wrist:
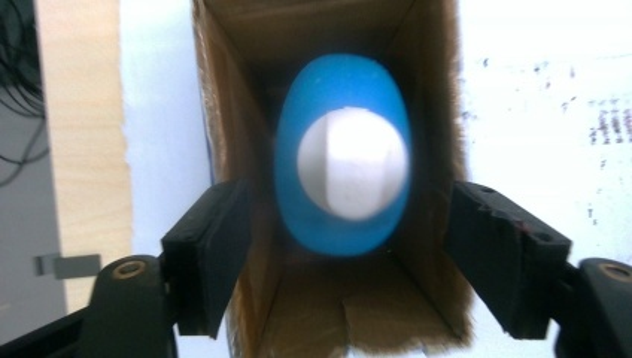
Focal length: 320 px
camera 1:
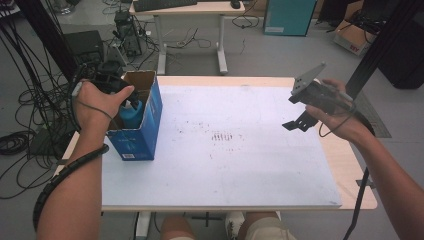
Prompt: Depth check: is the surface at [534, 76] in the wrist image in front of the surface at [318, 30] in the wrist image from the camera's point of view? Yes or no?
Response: No.

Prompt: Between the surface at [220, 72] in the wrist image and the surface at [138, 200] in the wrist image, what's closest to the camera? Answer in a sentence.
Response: It looks like the surface at [220, 72] in the wrist image is nearer.

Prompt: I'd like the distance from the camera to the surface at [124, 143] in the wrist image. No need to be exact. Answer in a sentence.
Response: The camera is 0.31 m from the surface at [124, 143] in the wrist image.

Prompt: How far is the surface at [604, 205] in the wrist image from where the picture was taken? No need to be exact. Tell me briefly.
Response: 0.29 m.

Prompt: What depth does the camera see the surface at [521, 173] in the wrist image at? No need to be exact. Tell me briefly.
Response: Depth: 0.29 m.

